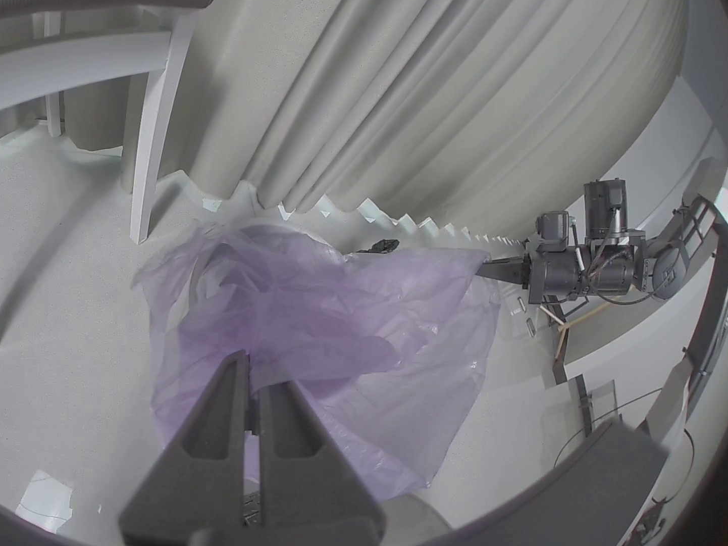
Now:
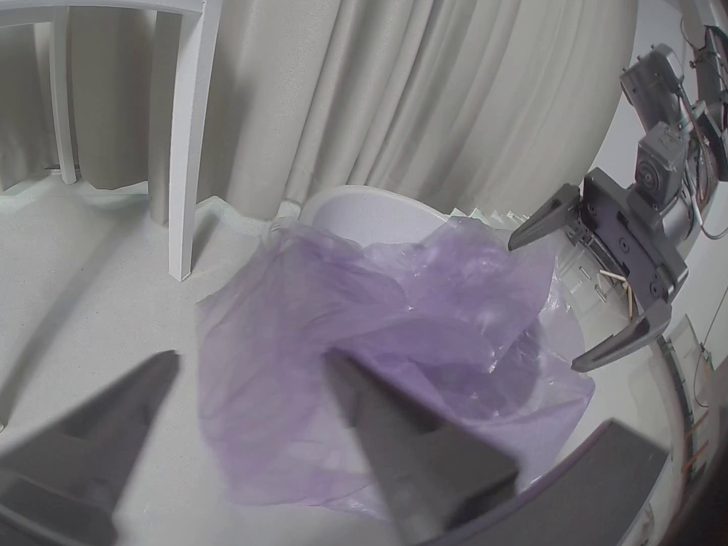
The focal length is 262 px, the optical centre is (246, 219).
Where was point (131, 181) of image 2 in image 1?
[108, 145]
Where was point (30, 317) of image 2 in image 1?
[18, 261]
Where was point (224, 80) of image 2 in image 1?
[202, 74]
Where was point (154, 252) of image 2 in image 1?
[121, 215]
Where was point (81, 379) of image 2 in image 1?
[55, 314]
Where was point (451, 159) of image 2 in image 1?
[411, 173]
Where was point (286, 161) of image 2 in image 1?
[244, 156]
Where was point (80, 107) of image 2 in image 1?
hidden
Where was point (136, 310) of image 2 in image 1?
[101, 264]
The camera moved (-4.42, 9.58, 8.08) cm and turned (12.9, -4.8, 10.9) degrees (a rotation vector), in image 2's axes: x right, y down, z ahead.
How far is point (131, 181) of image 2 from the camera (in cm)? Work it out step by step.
Match in image 1: (108, 145)
Lens distortion: too large to triangulate
Estimated depth ≈ 51.2 cm
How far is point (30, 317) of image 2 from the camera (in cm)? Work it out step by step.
Match in image 1: (18, 261)
Lens distortion: too large to triangulate
Estimated depth ≈ 29.3 cm
